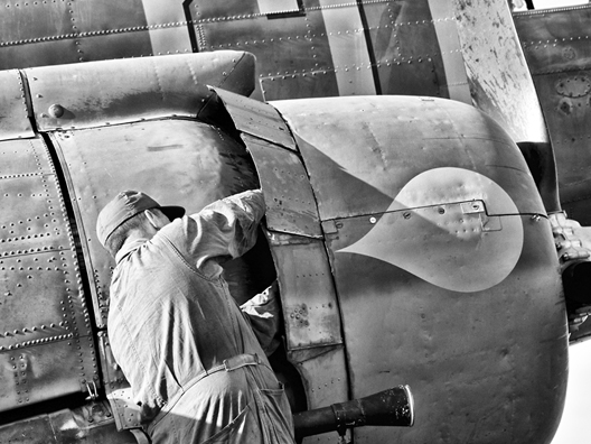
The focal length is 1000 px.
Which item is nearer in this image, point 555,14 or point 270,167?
point 270,167

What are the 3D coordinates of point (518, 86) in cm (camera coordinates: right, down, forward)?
(159, -96, 718)

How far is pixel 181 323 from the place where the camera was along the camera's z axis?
4840 millimetres

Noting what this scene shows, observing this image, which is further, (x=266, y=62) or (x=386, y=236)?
(x=266, y=62)

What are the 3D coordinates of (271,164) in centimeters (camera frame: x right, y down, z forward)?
(-14, -33, 578)

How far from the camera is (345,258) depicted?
5.67m

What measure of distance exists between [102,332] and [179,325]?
688 millimetres

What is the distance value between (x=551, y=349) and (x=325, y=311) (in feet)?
4.88

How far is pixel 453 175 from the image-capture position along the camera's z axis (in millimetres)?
6127

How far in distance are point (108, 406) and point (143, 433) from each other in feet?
1.33

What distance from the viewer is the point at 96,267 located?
5.40m

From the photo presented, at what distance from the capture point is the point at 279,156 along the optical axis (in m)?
5.88

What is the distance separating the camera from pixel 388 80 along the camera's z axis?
8387 mm

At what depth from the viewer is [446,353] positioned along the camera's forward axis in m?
5.76

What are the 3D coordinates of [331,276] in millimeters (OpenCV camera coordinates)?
(203, 304, 5622)

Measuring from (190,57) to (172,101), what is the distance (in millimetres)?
386

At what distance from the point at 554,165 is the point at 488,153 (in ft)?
3.22

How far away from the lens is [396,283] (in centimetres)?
572

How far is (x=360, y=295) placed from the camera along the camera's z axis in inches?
222

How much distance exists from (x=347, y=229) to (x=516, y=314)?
1.14 meters

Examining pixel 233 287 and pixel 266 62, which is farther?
pixel 266 62
